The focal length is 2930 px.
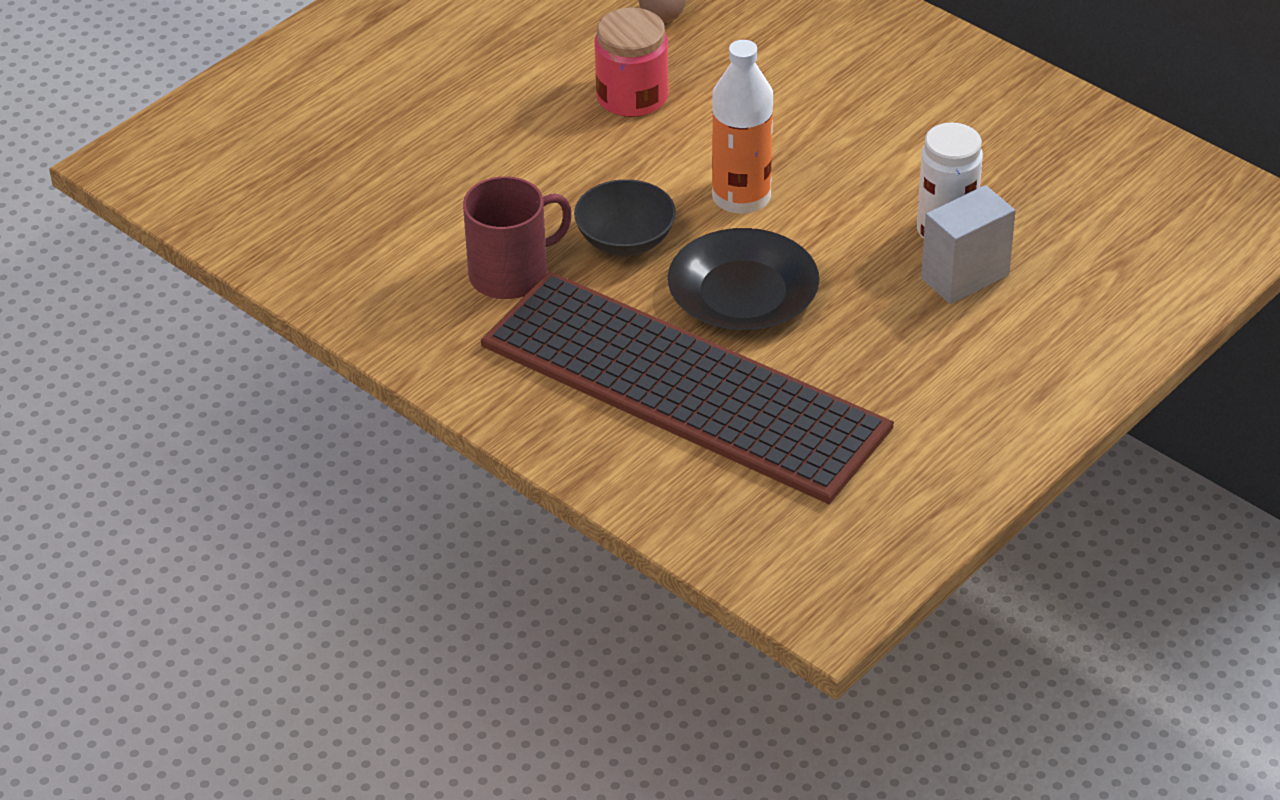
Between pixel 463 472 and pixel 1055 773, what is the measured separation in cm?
90.8

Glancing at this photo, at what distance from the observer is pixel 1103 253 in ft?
10.619

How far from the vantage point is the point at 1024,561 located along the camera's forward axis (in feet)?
12.528

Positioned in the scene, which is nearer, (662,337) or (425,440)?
(662,337)

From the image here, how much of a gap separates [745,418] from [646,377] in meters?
0.120

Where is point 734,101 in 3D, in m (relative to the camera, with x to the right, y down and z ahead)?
(0.103, -0.325, 3.190)

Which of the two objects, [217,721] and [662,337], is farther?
[217,721]

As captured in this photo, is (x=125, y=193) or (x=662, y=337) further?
(x=125, y=193)

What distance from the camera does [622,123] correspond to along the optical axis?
134.27 inches

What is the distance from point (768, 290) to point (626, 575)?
2.377ft

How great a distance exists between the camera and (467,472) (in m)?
3.949

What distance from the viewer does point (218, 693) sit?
3680 mm

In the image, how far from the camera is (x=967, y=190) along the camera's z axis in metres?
3.188

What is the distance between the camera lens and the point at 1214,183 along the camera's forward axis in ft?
10.886

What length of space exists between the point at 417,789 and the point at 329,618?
12.04 inches

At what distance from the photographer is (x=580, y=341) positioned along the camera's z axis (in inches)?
122.99

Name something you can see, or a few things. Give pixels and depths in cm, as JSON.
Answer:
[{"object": "bottle", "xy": [742, 133], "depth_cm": 321.2}, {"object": "plate", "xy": [743, 278], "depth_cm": 321.0}]

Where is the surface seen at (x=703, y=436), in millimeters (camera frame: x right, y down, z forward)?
(66, 38, 3024)
